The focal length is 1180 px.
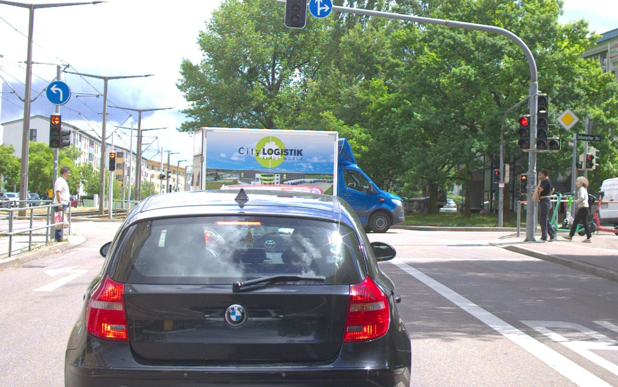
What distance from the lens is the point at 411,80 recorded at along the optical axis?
67.2 metres

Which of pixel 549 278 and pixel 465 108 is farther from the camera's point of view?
pixel 465 108

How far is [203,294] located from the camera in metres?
5.19

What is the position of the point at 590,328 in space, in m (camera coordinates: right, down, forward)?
(2.99, 1.42, 12.54)

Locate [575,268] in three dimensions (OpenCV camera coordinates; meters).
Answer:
(4.79, 1.34, 21.22)

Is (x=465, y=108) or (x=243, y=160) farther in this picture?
(x=465, y=108)

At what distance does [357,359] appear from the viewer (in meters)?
5.34

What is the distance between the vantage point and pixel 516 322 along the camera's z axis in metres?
12.9

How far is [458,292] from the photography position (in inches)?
650

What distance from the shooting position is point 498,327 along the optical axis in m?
12.4

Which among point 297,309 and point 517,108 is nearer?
point 297,309

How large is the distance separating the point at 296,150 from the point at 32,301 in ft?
78.9

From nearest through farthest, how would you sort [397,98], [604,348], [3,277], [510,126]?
[604,348] < [3,277] < [510,126] < [397,98]

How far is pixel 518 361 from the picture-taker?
1002 centimetres

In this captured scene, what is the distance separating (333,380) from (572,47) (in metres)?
55.5

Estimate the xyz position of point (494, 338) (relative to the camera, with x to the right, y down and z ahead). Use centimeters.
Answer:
(181, 141, 1151)

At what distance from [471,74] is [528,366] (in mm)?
46652

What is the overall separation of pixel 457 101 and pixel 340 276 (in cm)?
5770

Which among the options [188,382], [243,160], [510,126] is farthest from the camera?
[510,126]

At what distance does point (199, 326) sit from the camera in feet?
17.2

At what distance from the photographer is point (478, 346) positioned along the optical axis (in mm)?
10971

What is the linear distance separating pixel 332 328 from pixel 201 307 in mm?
601

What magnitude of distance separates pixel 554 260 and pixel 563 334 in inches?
449
